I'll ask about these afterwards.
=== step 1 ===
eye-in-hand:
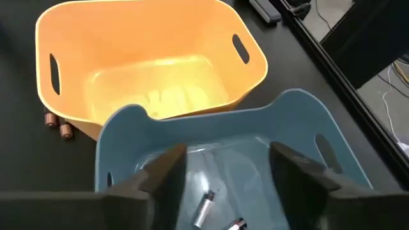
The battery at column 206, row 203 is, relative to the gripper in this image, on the left.
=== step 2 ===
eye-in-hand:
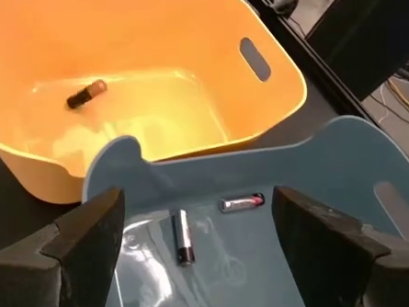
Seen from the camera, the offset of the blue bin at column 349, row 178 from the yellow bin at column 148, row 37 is 205 millimeters right, 166 millimeters down and 69 millimeters back.
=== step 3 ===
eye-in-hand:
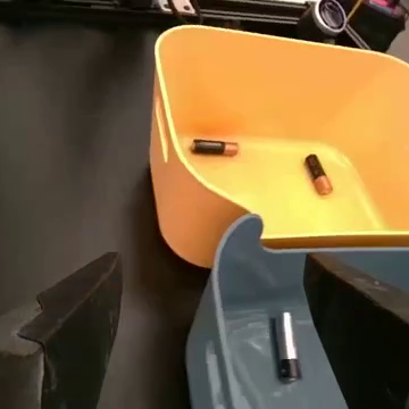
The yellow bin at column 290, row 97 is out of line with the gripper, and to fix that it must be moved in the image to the left.
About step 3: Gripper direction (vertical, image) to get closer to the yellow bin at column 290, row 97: up.
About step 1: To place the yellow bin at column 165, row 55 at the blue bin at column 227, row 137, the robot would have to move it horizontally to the right in the image.
